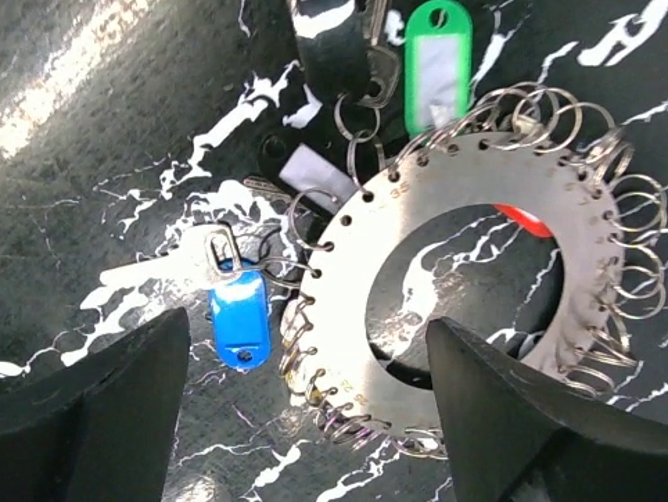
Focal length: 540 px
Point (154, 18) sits 17.1 centimeters from the camera.
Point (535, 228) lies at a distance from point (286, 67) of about 11.6 centimeters.
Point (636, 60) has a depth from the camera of 20.0 centimeters.
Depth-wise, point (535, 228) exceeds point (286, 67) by 3.5 centimeters.
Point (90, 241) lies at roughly 19.6 centimeters from the camera.
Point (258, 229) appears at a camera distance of 20.4 centimeters.
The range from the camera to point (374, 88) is 18.9 centimeters.
